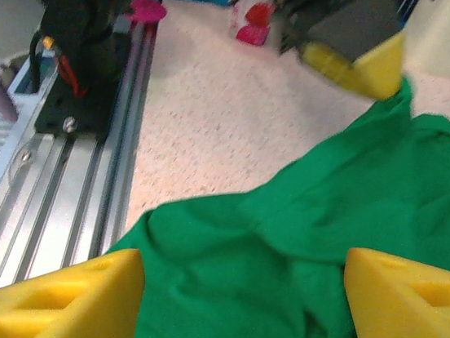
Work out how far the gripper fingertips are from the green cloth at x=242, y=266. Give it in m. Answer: 0.176 m
